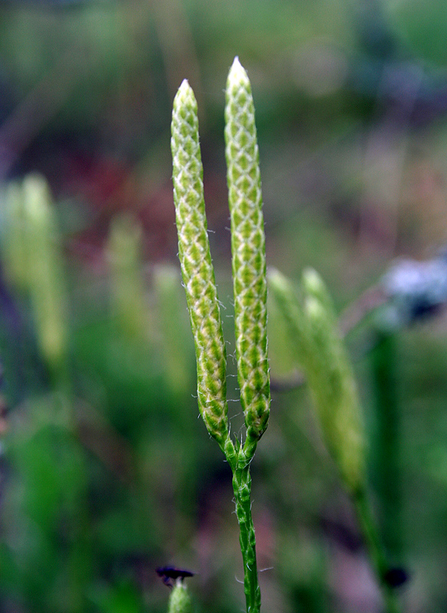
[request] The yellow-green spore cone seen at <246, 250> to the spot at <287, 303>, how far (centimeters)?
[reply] about 3.6 cm
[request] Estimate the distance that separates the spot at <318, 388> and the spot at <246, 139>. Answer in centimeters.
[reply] about 5.1 cm
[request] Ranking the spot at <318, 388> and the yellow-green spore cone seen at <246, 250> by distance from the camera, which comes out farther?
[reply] the spot at <318, 388>
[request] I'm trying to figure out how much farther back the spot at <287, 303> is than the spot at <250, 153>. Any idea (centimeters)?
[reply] about 3.8 cm
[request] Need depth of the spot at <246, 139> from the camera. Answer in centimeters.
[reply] about 9.4 cm
